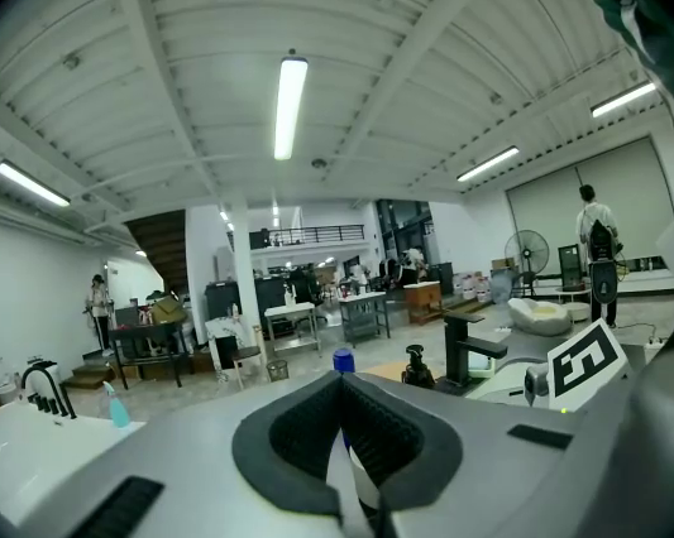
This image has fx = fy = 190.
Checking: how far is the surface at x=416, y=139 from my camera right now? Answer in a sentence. Relative to the camera, the surface at x=416, y=139 sits at a depth of 236.4 cm.
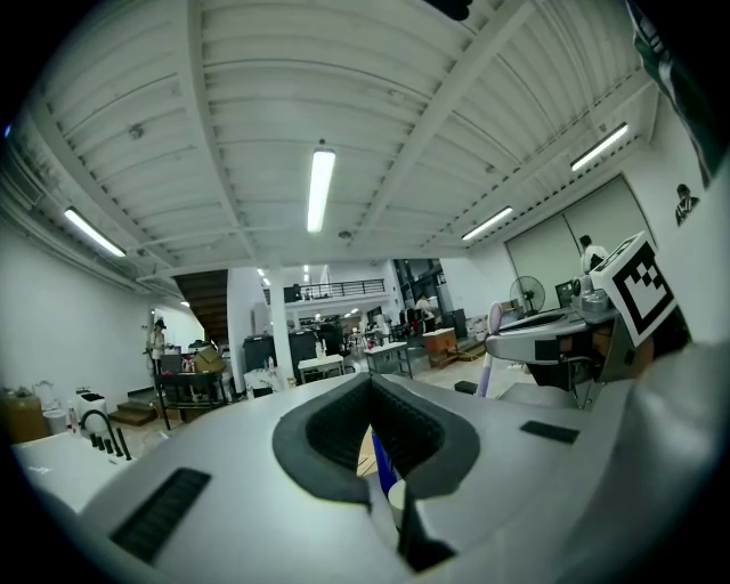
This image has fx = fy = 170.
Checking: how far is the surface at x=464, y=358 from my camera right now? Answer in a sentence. Relative to the camera, the surface at x=464, y=358 sits at a depth of 335.0 cm.
